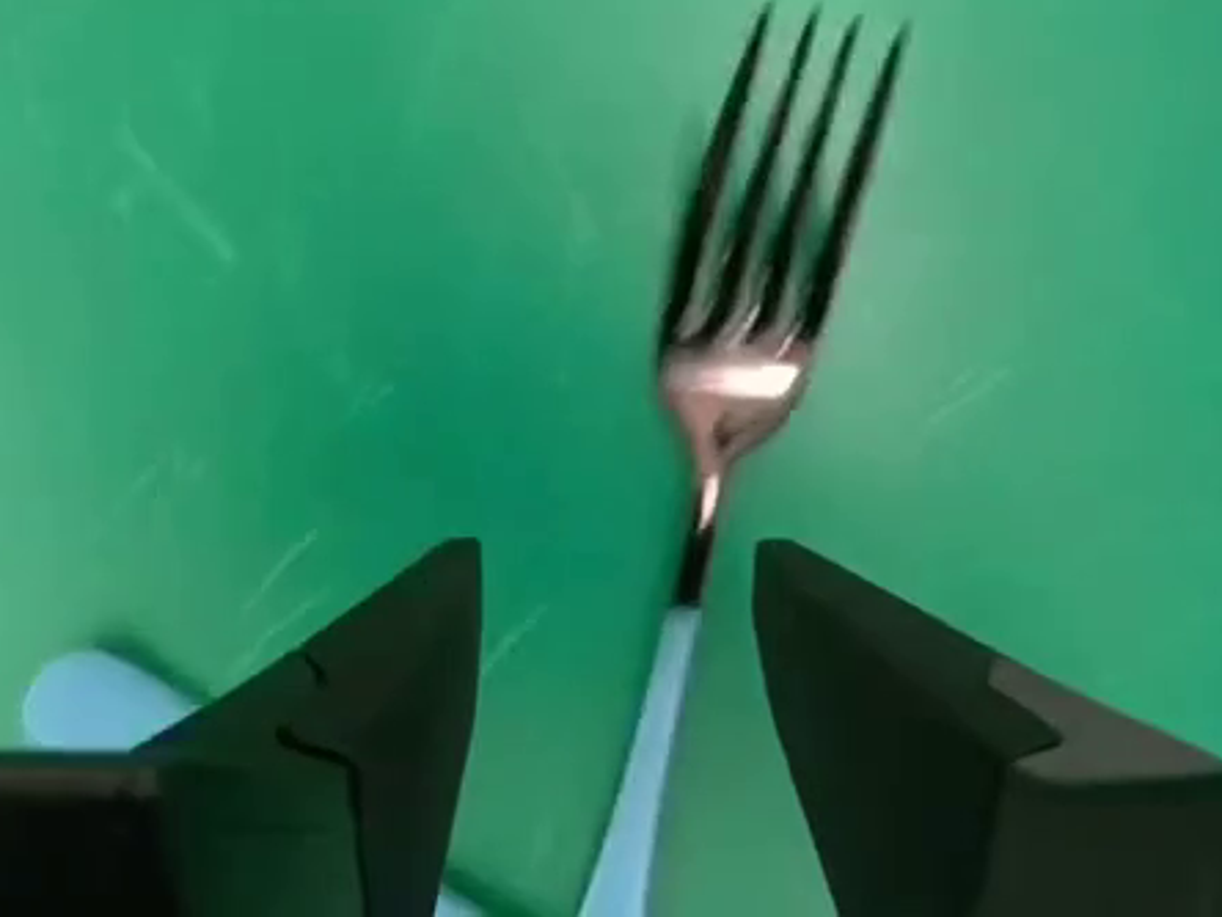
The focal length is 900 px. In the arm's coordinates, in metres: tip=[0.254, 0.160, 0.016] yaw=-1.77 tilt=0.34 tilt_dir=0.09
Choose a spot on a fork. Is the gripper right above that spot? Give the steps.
Fork: at (749, 340)
Spot straight below the gripper: (630, 547)
Gap right in the picture ≈ 0.017 m
Gap up in the picture ≈ 0.030 m
Picture right, in the arm's axes = (cos(yaw), sin(yaw)) = (cos(-1.77), sin(-1.77)) = (-0.198, -0.980)
Picture up, in the arm's axes = (-sin(yaw), cos(yaw)) = (0.980, -0.198)
Move = gap right · picture right + gap up · picture up = 0.017 · (-0.198, -0.980) + 0.030 · (0.980, -0.198) = (0.026, -0.023) m
Target = tip + move = (0.254, 0.160) + (0.026, -0.023) = (0.280, 0.137) m
Length of the move = √(0.026² + (-0.023)²) = 0.035 m
Lined up (within 0.02 m)? 0.035 ≥ 0.02, so no
